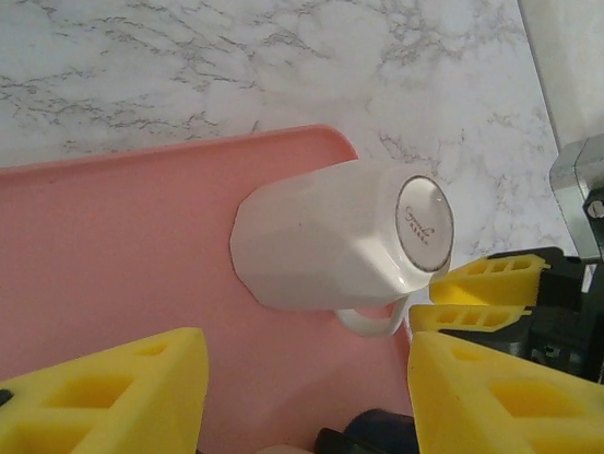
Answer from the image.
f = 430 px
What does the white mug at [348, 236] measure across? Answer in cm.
7.9cm
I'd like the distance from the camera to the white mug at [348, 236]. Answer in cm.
18.6cm
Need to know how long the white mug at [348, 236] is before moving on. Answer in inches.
4.9in
